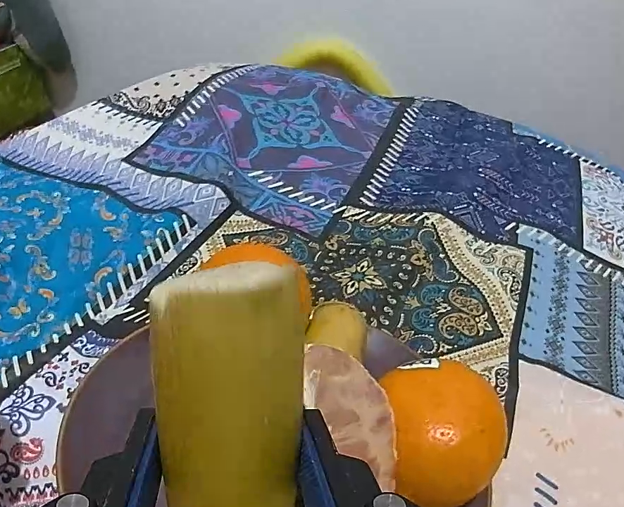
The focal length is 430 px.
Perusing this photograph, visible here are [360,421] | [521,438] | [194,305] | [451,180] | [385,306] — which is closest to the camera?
[194,305]

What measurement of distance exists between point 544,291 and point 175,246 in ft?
0.90

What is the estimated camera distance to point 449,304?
278 millimetres

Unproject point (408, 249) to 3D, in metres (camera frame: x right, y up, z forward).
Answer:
(0.069, 0.004, 0.309)

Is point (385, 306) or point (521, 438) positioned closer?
point (521, 438)

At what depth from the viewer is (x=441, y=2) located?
0.98 m

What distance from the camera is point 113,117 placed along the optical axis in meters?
0.41

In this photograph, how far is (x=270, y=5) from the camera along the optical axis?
1.08 meters

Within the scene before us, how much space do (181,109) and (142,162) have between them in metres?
0.08

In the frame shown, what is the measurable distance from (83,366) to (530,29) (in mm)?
1232

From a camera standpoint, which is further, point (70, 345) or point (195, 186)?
point (195, 186)

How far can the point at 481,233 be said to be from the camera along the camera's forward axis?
33.4cm

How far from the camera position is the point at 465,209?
13.50 inches

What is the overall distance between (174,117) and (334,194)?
17.9cm

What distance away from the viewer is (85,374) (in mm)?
192

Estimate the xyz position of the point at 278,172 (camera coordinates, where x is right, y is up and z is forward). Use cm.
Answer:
(-2.8, 7.3, 38.7)

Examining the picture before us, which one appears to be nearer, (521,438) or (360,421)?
(360,421)

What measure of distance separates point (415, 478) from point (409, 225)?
0.21m

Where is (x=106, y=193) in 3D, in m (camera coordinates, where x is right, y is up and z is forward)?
(-0.165, 0.054, 0.327)

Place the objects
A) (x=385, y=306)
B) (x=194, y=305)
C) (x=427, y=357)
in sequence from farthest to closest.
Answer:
(x=385, y=306)
(x=427, y=357)
(x=194, y=305)

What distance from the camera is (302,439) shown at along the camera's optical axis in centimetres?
10.7

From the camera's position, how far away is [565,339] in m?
0.27

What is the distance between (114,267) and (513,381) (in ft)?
0.85
